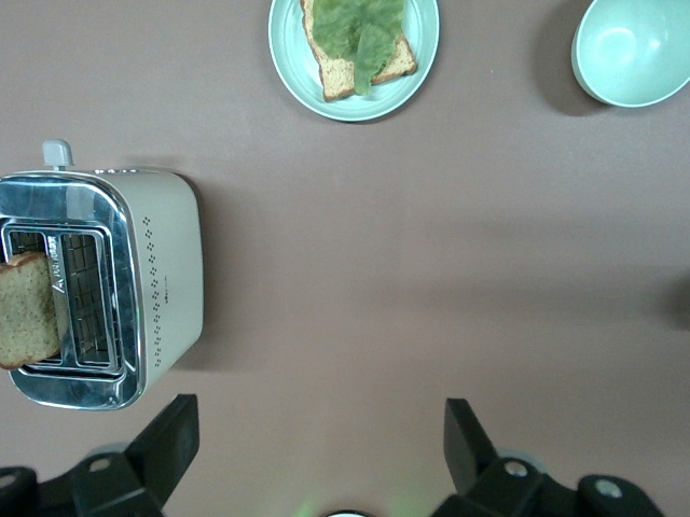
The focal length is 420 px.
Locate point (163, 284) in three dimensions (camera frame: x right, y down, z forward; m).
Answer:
(-0.204, 0.024, 0.459)

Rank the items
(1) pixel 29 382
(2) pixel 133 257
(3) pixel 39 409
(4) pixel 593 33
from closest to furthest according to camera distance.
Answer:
(2) pixel 133 257 < (1) pixel 29 382 < (4) pixel 593 33 < (3) pixel 39 409

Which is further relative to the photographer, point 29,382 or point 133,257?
point 29,382

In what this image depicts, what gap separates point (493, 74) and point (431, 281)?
27.0 centimetres

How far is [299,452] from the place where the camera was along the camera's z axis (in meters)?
0.644

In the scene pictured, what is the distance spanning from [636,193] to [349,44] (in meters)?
0.402

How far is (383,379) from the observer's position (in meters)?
0.607

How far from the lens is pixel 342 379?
2.005 ft

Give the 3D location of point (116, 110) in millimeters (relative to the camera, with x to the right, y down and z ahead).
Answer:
(-303, -200, 543)

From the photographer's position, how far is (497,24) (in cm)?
49.3

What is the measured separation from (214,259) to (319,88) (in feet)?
0.876

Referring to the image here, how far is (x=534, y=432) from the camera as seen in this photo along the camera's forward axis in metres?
0.611

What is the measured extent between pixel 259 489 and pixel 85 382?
1.146ft

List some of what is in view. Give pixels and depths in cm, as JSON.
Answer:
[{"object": "toaster", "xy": [97, 287], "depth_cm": 44.5}]

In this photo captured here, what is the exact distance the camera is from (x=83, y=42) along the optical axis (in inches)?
20.74

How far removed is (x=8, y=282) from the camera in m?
0.387

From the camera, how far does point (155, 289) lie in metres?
0.444

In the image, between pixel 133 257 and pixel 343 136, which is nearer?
pixel 133 257
